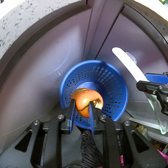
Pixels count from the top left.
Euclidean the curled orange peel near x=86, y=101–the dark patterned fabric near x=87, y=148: 47.1 cm
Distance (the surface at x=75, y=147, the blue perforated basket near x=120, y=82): 83.6 cm
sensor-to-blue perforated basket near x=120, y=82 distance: 28.2 cm
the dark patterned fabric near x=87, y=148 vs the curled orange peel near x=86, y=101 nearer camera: The curled orange peel
